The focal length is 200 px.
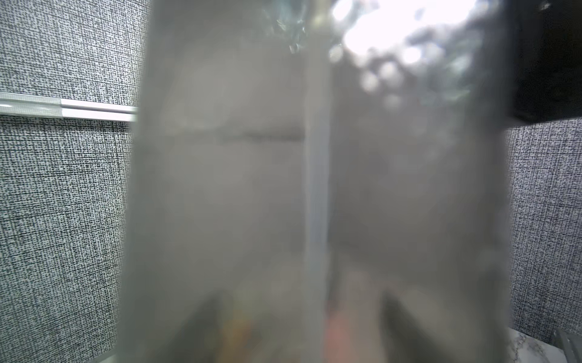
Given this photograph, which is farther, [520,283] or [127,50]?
[520,283]

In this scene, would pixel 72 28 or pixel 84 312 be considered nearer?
pixel 72 28

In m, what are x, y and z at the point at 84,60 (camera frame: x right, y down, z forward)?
(-0.386, -0.212, 0.367)

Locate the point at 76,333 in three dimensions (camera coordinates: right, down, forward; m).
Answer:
(-0.441, 0.280, 0.405)

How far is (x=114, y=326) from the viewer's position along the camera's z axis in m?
0.444

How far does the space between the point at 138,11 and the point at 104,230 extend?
0.428 metres

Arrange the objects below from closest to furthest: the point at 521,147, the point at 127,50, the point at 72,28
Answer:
the point at 72,28
the point at 127,50
the point at 521,147

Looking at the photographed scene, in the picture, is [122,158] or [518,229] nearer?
[122,158]

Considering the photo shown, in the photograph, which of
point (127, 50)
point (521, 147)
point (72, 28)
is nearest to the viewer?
point (72, 28)

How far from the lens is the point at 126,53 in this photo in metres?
0.409

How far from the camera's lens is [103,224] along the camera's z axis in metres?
0.417

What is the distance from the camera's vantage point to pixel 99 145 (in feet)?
1.303

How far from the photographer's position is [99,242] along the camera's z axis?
0.416 metres

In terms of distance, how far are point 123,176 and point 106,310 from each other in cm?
27.3

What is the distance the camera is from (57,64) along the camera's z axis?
1.133ft

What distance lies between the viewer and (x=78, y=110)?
35.3 centimetres

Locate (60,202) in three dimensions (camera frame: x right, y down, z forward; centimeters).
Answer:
(-43.6, 3.1, 37.2)

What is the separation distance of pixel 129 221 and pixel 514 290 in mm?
858

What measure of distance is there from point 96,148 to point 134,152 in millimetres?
148

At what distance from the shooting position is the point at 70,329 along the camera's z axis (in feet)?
1.310

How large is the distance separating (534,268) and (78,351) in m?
1.003

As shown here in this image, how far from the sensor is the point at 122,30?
40.1 centimetres

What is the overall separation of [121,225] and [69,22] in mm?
358
